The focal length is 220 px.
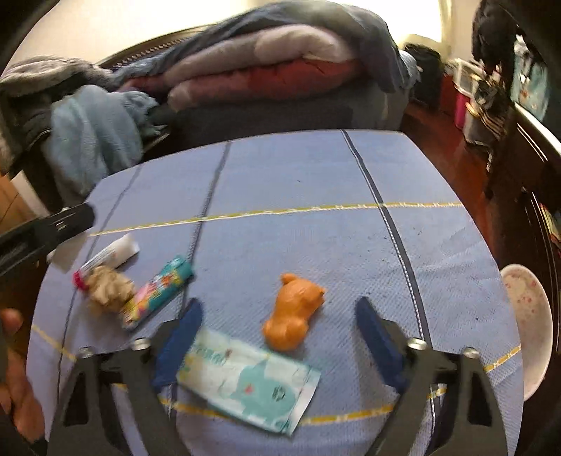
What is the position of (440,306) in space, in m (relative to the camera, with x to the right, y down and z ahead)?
(0.114, 0.046, 0.113)

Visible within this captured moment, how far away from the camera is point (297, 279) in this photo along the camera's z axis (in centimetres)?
12.1

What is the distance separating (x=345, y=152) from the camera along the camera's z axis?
0.23 m

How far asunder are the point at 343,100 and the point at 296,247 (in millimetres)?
328

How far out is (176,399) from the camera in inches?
3.92

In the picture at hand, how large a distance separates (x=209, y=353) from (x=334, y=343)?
73 millimetres

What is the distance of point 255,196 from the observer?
0.20m

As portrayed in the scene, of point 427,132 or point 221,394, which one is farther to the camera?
point 427,132

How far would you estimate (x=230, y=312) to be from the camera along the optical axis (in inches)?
5.32

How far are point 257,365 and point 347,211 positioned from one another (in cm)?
13.8

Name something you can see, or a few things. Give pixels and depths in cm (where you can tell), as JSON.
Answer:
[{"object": "colourful wrapper", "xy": [158, 292], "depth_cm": 14.0}, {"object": "teal-and-white wipes packet", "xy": [244, 382], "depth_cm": 9.6}, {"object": "orange toy bear", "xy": [294, 313], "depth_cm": 11.0}, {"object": "white speckled bowl", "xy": [529, 315]}]

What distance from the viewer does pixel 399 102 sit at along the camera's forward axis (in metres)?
0.72

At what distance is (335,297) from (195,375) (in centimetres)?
9.9

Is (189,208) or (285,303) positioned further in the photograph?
(189,208)

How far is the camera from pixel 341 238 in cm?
16.0

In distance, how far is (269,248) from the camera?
0.16 meters

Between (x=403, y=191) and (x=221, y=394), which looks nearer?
(x=221, y=394)

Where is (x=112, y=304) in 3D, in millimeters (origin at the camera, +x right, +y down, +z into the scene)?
(-126, 48, 124)
